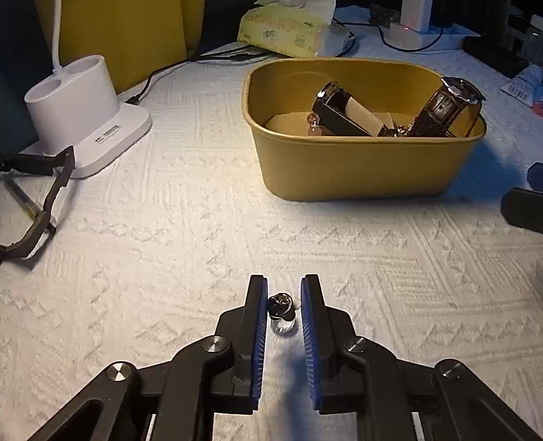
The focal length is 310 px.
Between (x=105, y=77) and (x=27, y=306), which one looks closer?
(x=27, y=306)

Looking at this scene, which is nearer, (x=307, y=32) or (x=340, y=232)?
(x=340, y=232)

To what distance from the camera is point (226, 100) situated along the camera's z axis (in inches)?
11.76

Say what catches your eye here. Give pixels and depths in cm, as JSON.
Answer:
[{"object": "white power strip", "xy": [406, 37], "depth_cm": 38.8}, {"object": "tan rounded-rectangular paper tub", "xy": [364, 170], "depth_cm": 17.7}, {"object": "white textured tablecloth", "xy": [389, 274], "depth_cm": 16.6}]

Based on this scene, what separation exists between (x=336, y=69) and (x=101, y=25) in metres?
0.255

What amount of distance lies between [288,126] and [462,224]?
0.509 ft

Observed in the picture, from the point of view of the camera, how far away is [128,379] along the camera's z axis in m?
0.064

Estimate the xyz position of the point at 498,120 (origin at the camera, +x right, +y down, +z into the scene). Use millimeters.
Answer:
(249, -106, 266)

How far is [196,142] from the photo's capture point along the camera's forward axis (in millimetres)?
253

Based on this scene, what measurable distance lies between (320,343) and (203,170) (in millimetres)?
177

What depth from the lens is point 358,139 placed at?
15.7cm

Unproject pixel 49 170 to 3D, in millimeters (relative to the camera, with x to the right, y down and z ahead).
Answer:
(-202, -41, 230)

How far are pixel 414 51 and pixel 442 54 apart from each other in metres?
0.060

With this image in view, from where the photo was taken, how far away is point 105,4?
0.784ft

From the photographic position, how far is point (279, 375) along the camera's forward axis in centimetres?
13.4

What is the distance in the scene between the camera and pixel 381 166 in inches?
6.86

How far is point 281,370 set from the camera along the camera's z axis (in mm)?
136

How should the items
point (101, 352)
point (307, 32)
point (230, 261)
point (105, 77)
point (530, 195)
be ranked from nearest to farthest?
1. point (530, 195)
2. point (101, 352)
3. point (230, 261)
4. point (105, 77)
5. point (307, 32)
